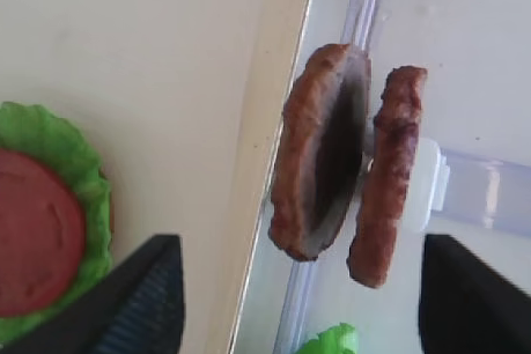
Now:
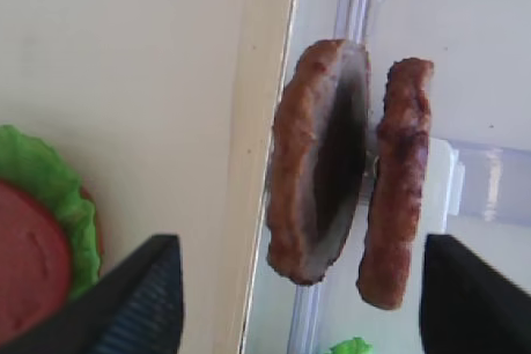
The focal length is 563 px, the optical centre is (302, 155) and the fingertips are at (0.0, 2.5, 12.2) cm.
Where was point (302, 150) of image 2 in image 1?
[307, 133]
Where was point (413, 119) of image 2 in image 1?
[406, 112]
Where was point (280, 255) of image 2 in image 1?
[281, 228]
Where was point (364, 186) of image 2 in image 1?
[358, 187]
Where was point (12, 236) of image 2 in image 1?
[32, 206]
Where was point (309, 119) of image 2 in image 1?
[315, 107]
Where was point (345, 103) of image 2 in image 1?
[347, 102]
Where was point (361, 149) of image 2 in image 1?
[358, 150]
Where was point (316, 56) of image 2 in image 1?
[324, 55]
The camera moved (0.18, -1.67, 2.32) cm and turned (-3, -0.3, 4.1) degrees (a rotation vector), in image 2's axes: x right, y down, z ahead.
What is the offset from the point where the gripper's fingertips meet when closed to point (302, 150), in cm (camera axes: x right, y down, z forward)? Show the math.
Same point in image 1: (307, 133)
Lens distortion: small
Corrected for the turn = (307, 133) rotated by (3, 0.3, -4.1) degrees = (307, 103)
Shift in y = 103 − 150 = -47 px
Pixels from centre = 103 − 155 = -52 px
Depth = (focal length × move down − pixels from centre × move ahead) ÷ shift = (563 × (-1.67) − (-52) × 2.32) ÷ (-47) = (-940.21 − (-120.64)) ÷ (-47) = -819.57 ÷ (-47) = 17.4 cm
Right of the camera = (x − centre x) × depth ÷ focal length = (302 − 302) × 17.4 ÷ 563 = 0.0 cm
Down from the camera = (y − centre y) × depth ÷ focal length = (150 − 155) × 17.4 ÷ 563 = -0.2 cm
From the fingertips = (right, down, depth) − fingertips = (0.0, -0.2, 17.4) − (0.0, 2.5, 12.2) = (0.0, -2.7, 5.2) cm
Is that point where the fingertips would close? no
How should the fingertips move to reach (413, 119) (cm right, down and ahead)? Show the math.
Same point in image 1: (406, 112)
Lens distortion: small
Corrected for the turn = (406, 112) rotated by (3, 0.3, -4.1) degrees = (405, 75)
Shift in y = 75 − 119 = -44 px
Pixels from centre = 75 − 155 = -80 px
Depth = (focal length × move down − pixels from centre × move ahead) ÷ shift = (563 × (-1.67) − (-80) × 2.32) ÷ (-44) = (-940.21 − (-185.6)) ÷ (-44) = -754.61 ÷ (-44) = 17.2 cm
Right of the camera = (x − centre x) × depth ÷ focal length = (413 − 302) × 17.2 ÷ 563 = 3.4 cm
Down from the camera = (y − centre y) × depth ÷ focal length = (119 − 155) × 17.2 ÷ 563 = -1.1 cm
From the fingertips = (right, down, depth) − fingertips = (3.4, -1.1, 17.2) − (0.0, 2.5, 12.2) = (3.4, -3.6, 5.0) cm
Is that point where the fingertips would close? no
